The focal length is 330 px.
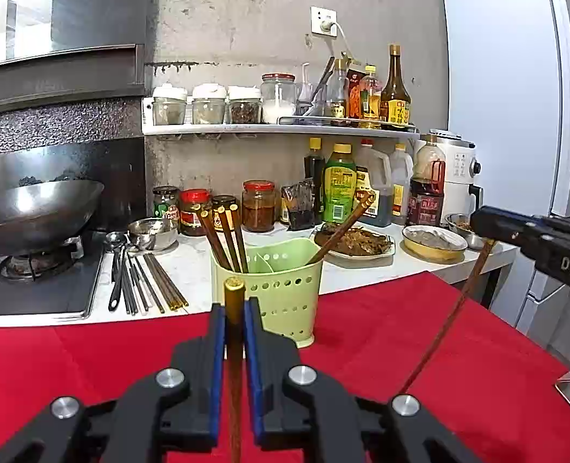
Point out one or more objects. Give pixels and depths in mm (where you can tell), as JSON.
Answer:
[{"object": "table", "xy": [15, 383], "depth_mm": 286}, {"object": "wok", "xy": [37, 210]}, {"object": "counter", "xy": [188, 269], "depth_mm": 665}, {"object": "pale green perforated plastic holder", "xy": [275, 280], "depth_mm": 398}]

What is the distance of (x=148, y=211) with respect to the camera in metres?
0.844

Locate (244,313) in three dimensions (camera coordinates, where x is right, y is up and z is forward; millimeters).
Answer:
(-14, -29, 116)

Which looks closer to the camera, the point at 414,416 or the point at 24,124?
the point at 414,416

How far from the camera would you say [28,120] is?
2.084 feet

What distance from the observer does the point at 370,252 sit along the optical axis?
2.451 feet

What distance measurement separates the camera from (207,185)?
0.896m

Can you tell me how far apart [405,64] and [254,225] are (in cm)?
78.1

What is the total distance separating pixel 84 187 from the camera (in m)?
0.685

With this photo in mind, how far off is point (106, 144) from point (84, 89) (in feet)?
0.517

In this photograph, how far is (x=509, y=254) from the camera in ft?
2.937

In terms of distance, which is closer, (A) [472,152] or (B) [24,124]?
(B) [24,124]

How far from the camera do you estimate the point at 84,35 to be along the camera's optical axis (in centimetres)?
58.9

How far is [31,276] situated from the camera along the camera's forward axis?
523 mm

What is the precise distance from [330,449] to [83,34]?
0.881 metres

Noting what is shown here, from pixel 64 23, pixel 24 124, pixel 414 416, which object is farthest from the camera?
pixel 24 124

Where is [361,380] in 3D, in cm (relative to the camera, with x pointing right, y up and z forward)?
(10.4, -18.9, 39.1)

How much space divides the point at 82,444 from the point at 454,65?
1.402 meters
